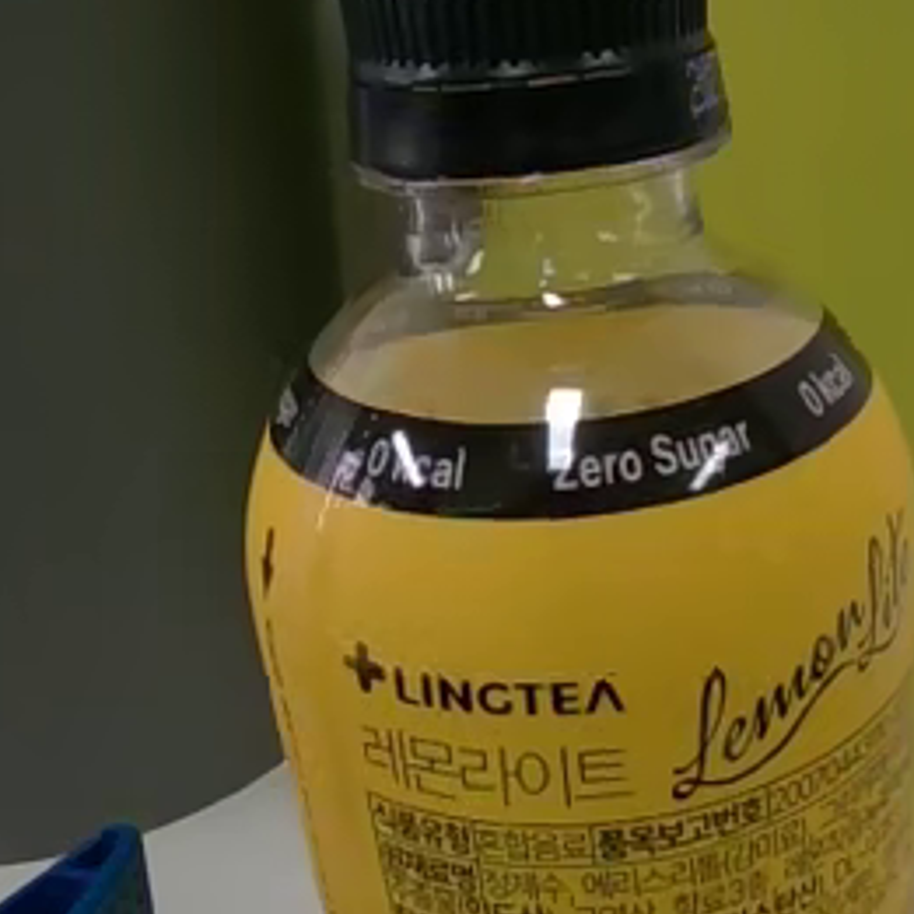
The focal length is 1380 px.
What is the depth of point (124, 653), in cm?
31.1
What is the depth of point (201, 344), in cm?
29.8
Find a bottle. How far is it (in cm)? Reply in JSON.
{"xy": [590, 628], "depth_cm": 10.2}
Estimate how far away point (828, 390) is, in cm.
11.4
